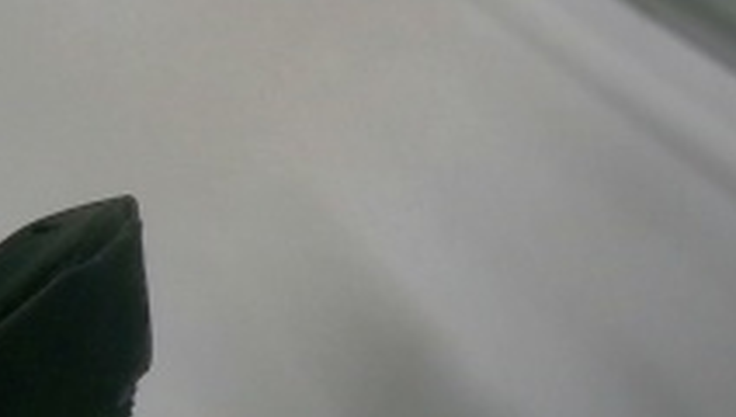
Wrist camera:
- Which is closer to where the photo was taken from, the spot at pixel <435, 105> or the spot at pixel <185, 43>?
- the spot at pixel <435, 105>
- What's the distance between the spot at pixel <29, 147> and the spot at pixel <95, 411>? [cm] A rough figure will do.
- 15 cm
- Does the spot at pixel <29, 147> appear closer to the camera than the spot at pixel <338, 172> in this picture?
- no
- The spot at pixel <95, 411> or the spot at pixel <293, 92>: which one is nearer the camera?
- the spot at pixel <95, 411>
